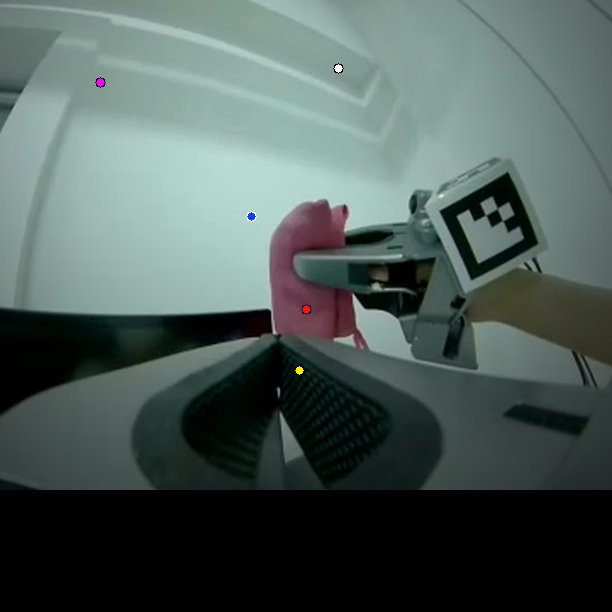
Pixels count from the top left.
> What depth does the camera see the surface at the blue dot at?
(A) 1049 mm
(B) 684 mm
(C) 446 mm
(C) 446 mm
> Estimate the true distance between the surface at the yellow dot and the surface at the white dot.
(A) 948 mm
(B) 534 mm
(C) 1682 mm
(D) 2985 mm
(A) 948 mm
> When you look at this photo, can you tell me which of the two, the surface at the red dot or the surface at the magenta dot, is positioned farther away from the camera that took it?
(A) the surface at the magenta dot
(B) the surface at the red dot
(A) the surface at the magenta dot
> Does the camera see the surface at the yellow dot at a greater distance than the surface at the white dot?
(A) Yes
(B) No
(B) No
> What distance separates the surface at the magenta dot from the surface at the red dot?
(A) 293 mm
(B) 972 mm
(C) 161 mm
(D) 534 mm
(D) 534 mm
